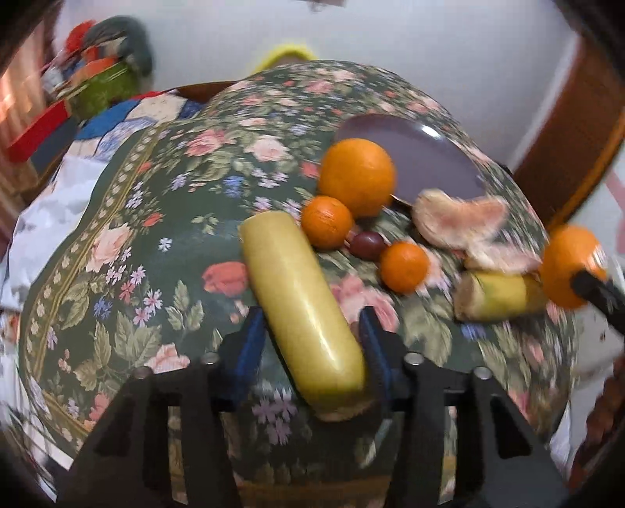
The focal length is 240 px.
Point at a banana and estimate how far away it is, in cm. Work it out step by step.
Pixel: (301, 301)
Endpoints: (270, 330), (336, 301)
Size in pixels = sqrt((336 - 270)**2 + (330 - 301)**2) = 72 px
True size ~ 3.5 cm
Distance = focal length * true size / size in pixels = 240 * 3.5 / 72 = 11.7 cm
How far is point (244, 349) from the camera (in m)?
0.083
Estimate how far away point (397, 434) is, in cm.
9.4
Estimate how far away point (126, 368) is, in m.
0.095
